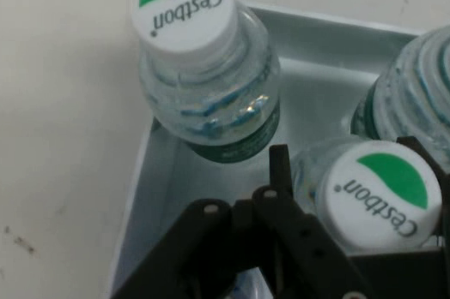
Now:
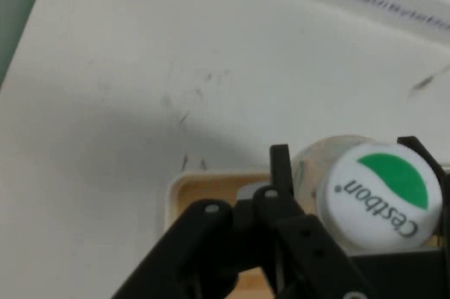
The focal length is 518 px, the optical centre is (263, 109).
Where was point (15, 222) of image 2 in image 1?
out of view
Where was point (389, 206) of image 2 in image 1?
moved
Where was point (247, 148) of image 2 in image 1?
out of view
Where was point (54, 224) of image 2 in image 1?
out of view
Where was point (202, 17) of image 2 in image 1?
out of view
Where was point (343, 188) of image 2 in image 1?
moved
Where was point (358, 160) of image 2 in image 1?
moved
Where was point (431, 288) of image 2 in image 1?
on the gripper
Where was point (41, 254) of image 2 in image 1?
out of view
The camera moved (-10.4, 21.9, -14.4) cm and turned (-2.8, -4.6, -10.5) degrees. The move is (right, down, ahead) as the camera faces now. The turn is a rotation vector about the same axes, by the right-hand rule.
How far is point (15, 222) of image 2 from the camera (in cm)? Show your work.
Same point in image 1: out of view, so can't triangulate
Depth by eye ≈ 44.8 cm
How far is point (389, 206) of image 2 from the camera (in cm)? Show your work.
Same point in image 1: it moved, so can't triangulate
Depth by eye ≈ 14.5 cm
